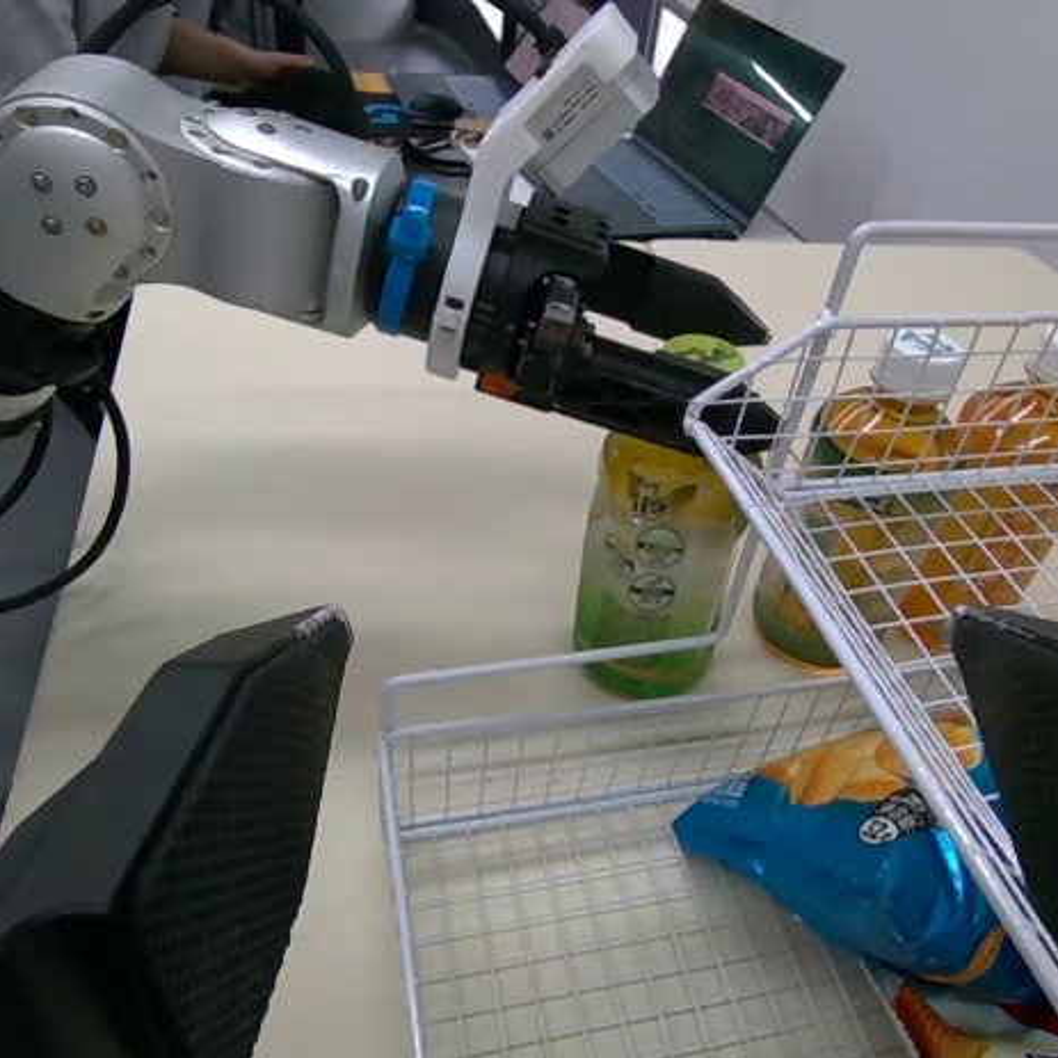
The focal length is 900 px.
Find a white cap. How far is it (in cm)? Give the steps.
Position in the image: (919, 364)
Edge pixels: (887, 348), (956, 382)
Span in pixels = sqrt((956 - 887)**2 + (382 - 348)**2) = 77 px
True span ~ 2.7 cm
Depth = focal length * true span / span in pixels = 900 * 2.7 / 77 = 31.6 cm
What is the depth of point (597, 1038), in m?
0.266
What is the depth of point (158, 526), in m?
0.416
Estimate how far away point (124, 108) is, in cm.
24.4
